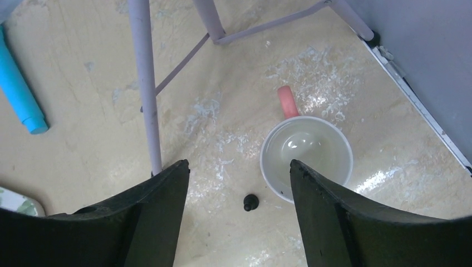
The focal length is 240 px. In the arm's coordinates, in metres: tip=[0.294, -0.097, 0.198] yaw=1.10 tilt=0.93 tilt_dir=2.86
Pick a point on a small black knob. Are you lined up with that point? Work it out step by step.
Small black knob: pixel (250, 202)
Spot straight below the gripper: (258, 172)
Gap right in the picture ≈ -0.027 m
Gap up in the picture ≈ -0.045 m
Picture right, in the arm's axes = (cos(yaw), sin(yaw)) = (cos(1.10), sin(1.10)) = (0.454, 0.891)
Picture up, in the arm's axes = (-sin(yaw), cos(yaw)) = (-0.891, 0.454)
Move = gap right × picture right + gap up × picture up = -0.027 × (0.454, 0.891) + (-0.045) × (-0.891, 0.454) = (0.028, -0.044) m
New position = tip + move = (0.294, -0.097) + (0.028, -0.044) = (0.322, -0.141) m
Length of the move = √(0.028² + (-0.044)²) = 0.052 m
Lined up (within 0.02 m)? 0.052 ≥ 0.02, so no
